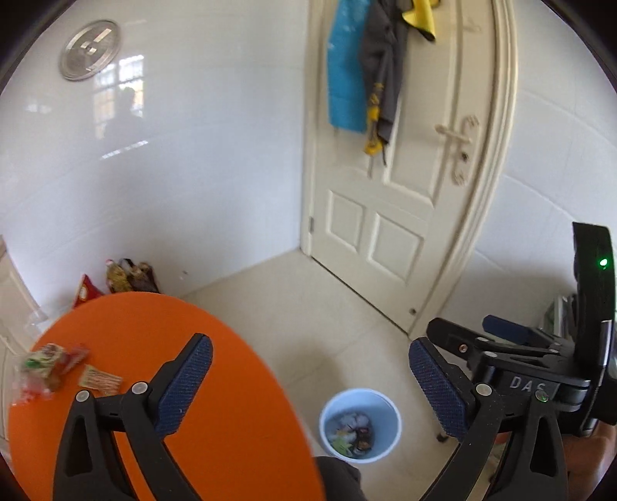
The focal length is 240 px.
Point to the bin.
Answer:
(360, 424)

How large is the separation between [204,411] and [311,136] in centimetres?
138.2

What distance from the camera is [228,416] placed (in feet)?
0.75

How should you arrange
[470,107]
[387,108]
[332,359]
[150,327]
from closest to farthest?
[150,327], [470,107], [387,108], [332,359]

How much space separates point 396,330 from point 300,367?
54.4cm

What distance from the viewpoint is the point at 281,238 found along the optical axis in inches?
63.30

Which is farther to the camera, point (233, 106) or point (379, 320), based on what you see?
point (379, 320)

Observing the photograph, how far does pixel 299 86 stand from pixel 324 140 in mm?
347

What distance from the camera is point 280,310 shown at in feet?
4.14

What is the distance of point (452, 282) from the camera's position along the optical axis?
0.94 metres

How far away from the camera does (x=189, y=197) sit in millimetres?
1039

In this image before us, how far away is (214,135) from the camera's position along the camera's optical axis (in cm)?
96.0

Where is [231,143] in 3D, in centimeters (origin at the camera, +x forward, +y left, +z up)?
(103.8, 37.8, 58.3)

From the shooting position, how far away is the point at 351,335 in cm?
116.2

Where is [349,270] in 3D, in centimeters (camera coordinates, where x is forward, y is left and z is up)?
(148.8, -24.4, -3.9)

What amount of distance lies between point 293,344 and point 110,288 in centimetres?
94.9

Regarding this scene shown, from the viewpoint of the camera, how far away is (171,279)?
46.48 inches

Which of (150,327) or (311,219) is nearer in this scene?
(150,327)
